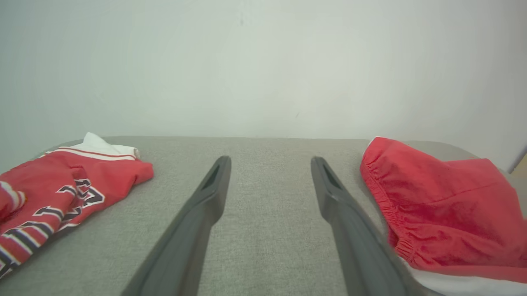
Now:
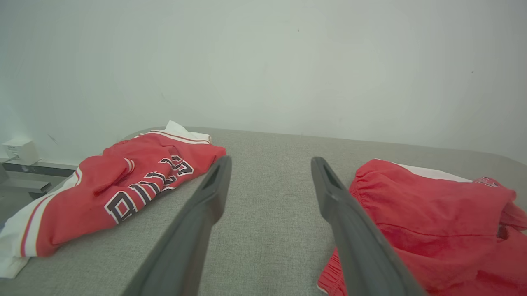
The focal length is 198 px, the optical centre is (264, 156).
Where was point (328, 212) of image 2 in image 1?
on the gripper
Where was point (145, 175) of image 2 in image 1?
[35, 212]
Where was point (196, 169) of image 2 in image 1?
[108, 196]
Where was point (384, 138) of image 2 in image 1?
[338, 133]
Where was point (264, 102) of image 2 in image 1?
[212, 103]
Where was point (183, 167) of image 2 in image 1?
[90, 195]
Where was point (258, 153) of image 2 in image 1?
[196, 165]
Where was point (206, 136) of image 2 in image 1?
[131, 149]
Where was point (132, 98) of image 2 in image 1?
[52, 106]
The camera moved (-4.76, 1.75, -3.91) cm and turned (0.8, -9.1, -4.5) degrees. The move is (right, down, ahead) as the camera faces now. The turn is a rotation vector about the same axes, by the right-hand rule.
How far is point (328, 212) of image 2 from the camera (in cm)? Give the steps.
In image 1: it moves with the camera, so can't triangulate
Depth by eye: about 8.4 cm
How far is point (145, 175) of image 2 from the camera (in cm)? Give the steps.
In image 1: (35, 212)
Lens distortion: too large to triangulate
Depth by eye: about 26.2 cm
